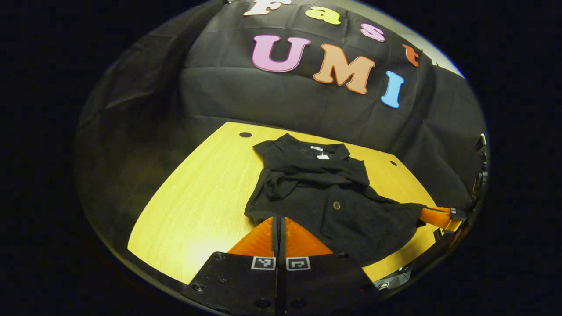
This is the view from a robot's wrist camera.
### Is the distance from the camera to the black garment at (325, 192) smaller than the distance from the camera to the wooden bench at (197, 206)? Write 1 for yes and 0 for no.
0

### What's the depth to the spot at (322, 174)? Reply in plain English.
Its depth is about 33.5 centimeters.

### which one is more distant the spot at (302, 207) or the spot at (364, 129)
Reply in plain English.
The more distant is the spot at (364, 129).

### Which of these two is further from the camera: the spot at (339, 121), the spot at (261, 136)? Reply in plain English.
The spot at (339, 121) is farther.

### I want to know how far the spot at (353, 89) is from the camera. Reply in plain English.
Estimated at 59.5 centimeters.

### Please report the distance between the lens and the spot at (246, 99). Reply in plain English.
It's roughly 66.0 centimeters from the lens.

